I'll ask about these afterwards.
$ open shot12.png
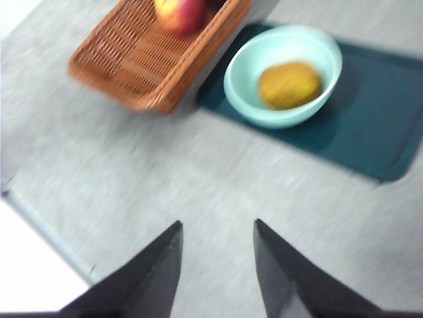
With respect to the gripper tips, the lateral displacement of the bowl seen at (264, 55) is 59 mm right.
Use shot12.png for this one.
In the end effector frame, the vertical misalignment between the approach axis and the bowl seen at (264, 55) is 56 mm up.
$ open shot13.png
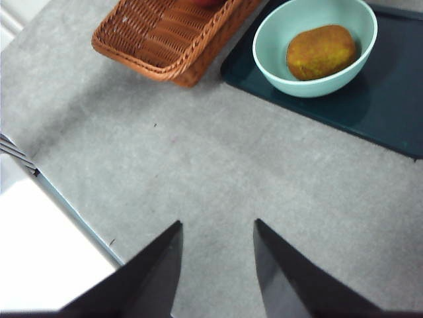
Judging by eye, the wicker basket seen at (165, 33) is 462 mm from the camera.
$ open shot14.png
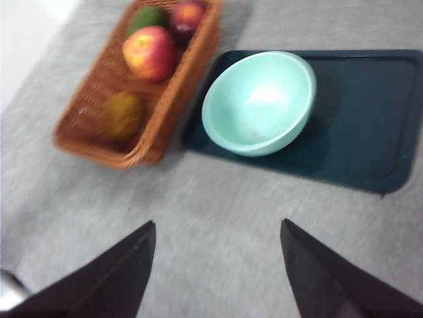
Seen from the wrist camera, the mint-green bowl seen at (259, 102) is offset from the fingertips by 53 mm right.
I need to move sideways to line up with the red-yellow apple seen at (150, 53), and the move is 93 mm left.
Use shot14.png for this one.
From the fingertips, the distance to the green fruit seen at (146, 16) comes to 432 mm.
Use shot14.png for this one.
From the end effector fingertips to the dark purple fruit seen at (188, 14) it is 373 mm.
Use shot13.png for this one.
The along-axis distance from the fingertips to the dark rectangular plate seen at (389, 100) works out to 201 mm.
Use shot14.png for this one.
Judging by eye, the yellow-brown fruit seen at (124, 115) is 428 mm from the camera.
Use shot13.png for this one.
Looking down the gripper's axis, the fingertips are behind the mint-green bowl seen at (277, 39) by 273 mm.
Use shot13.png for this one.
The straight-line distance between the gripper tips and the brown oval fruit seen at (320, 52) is 248 mm.
